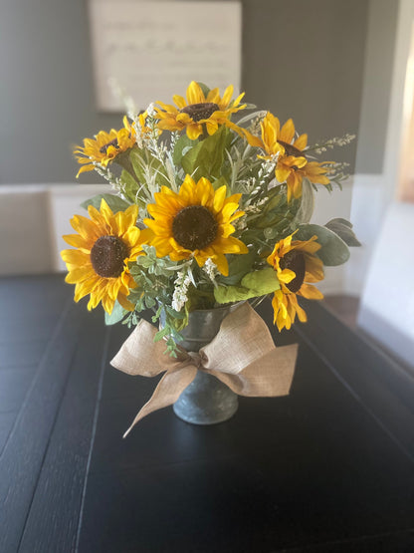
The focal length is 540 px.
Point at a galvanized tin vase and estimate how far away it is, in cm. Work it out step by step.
Position in the image: (204, 385)
Opposite edges: (205, 310), (205, 423)
Apparent span = 423 - 310 = 113 px
Physical span ~ 16.2 cm
Distance = focal length * physical span / apparent span = 540 * 16.2 / 113 = 77.4 cm
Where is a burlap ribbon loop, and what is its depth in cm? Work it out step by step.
Position in the image: (216, 359)
Opposite edges: (114, 367), (296, 355)
Apparent span = sqrt((296 - 114)**2 + (367 - 355)**2) = 182 px
Physical span ~ 23.6 cm
Distance = focal length * physical span / apparent span = 540 * 23.6 / 182 = 70.0 cm
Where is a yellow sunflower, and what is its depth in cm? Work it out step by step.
Position in the image: (103, 255)
Opposite edges: (94, 308), (103, 199)
Apparent span = sqrt((103 - 94)**2 + (308 - 199)**2) = 109 px
Physical span ~ 12.8 cm
Distance = focal length * physical span / apparent span = 540 * 12.8 / 109 = 63.4 cm
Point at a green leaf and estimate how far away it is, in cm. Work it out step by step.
Position in the image: (249, 287)
Opposite edges: (215, 298), (277, 277)
Apparent span = sqrt((277 - 215)**2 + (298 - 277)**2) = 65 px
Physical span ~ 7.7 cm
Distance = focal length * physical span / apparent span = 540 * 7.7 / 65 = 64.0 cm
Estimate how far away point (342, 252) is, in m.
0.662
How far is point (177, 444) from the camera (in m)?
0.749
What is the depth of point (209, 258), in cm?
59.0
